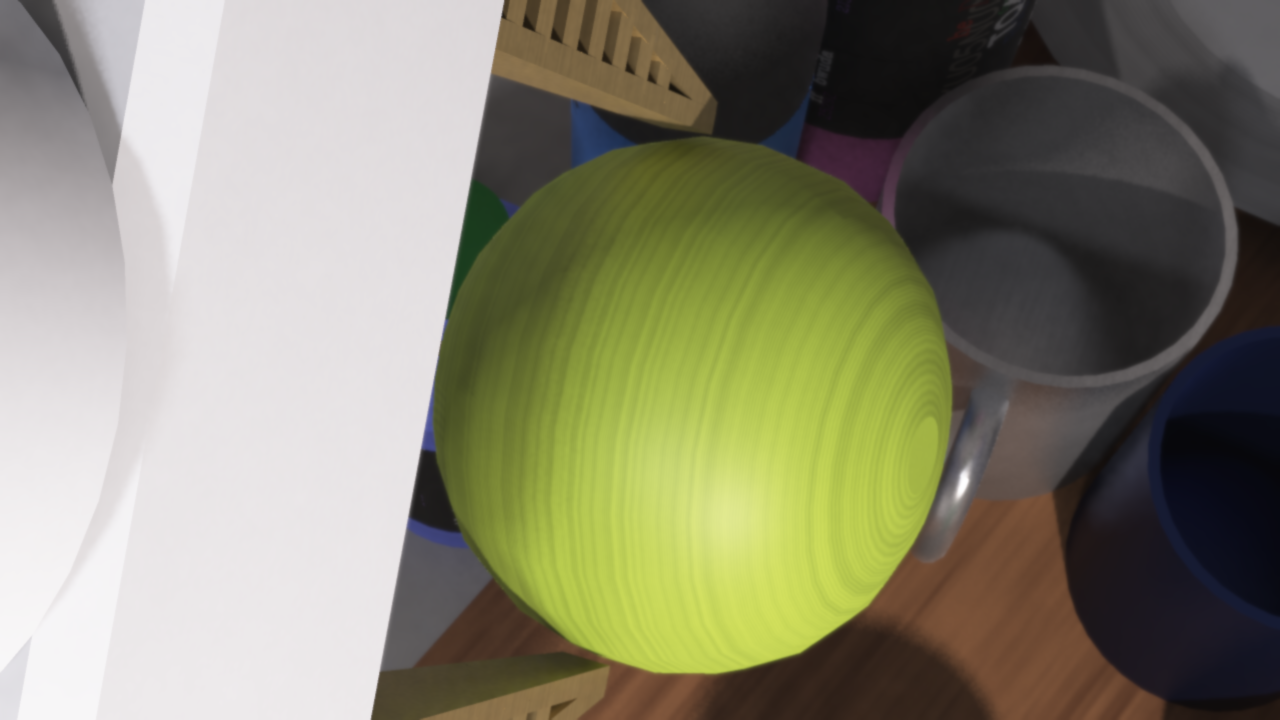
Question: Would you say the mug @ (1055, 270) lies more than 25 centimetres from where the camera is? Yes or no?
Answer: yes

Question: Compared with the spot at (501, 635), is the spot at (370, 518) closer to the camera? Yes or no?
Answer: yes

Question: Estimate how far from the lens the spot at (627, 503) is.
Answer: The spot at (627, 503) is at a depth of 25.1 centimetres.

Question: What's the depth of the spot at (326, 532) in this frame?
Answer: Along the camera's viewing axis, the spot at (326, 532) is 17.0 centimetres out.

